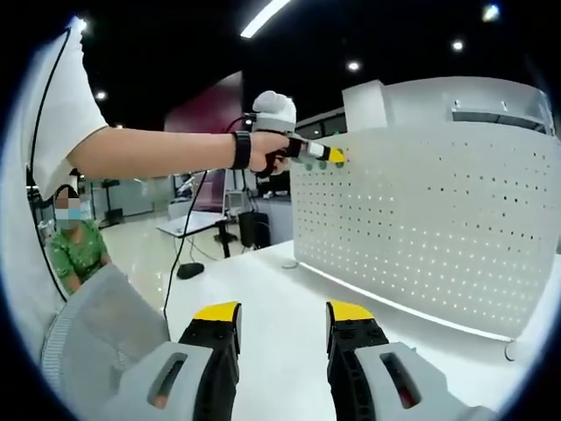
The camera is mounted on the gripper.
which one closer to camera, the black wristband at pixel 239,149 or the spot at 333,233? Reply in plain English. The black wristband at pixel 239,149 is the nearer one.
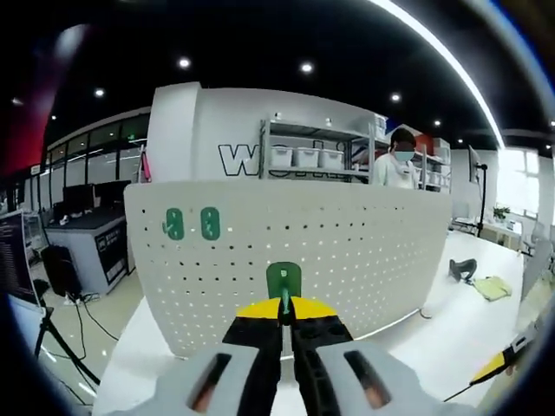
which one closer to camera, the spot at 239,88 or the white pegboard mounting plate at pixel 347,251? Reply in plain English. The white pegboard mounting plate at pixel 347,251 is the nearer one.
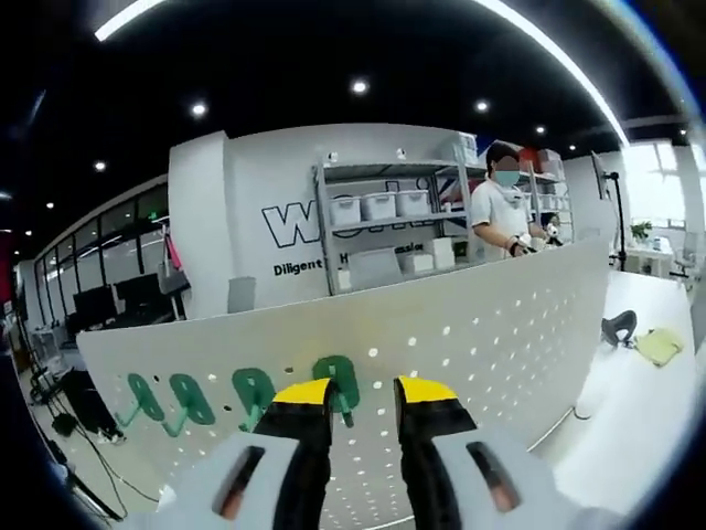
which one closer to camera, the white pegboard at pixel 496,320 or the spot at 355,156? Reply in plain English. The white pegboard at pixel 496,320 is the nearer one.
